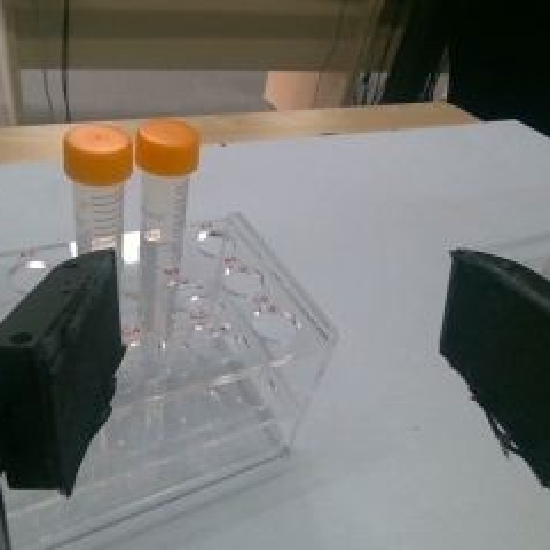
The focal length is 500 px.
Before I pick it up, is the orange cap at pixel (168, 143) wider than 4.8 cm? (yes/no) no
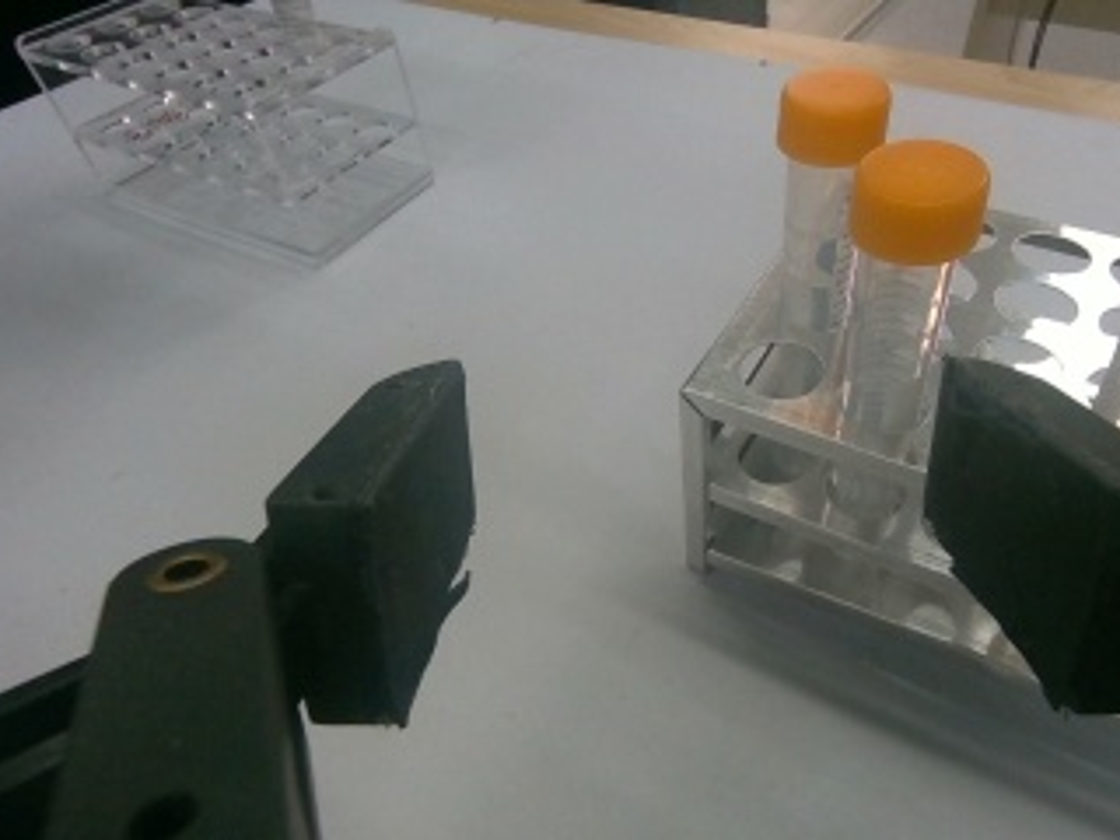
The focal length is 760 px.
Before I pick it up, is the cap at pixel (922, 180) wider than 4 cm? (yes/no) no
